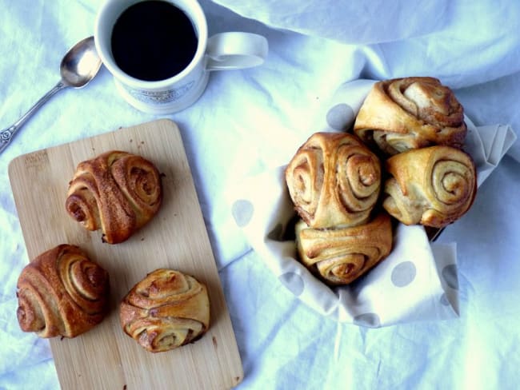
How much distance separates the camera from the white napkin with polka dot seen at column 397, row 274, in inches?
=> 28.2 in
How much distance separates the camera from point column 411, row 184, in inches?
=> 27.0 in
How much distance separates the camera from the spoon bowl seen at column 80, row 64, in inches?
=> 32.0 in
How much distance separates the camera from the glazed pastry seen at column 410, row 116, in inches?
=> 26.9 in
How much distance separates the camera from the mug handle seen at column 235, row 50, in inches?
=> 28.7 in
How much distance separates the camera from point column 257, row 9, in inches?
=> 27.4 in
